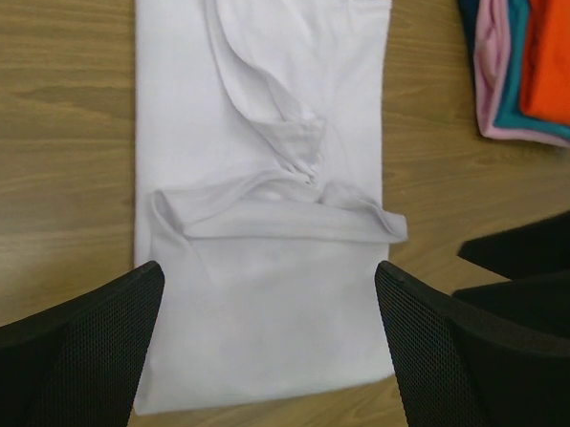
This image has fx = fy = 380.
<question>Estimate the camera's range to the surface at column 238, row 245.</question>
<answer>26.5 centimetres</answer>
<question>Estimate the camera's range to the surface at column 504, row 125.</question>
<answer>44.4 centimetres</answer>
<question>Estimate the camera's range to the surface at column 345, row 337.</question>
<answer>29.7 centimetres</answer>
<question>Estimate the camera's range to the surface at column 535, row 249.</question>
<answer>25.1 centimetres</answer>
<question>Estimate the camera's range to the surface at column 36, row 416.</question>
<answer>7.2 centimetres</answer>
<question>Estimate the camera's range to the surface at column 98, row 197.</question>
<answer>24.2 centimetres</answer>
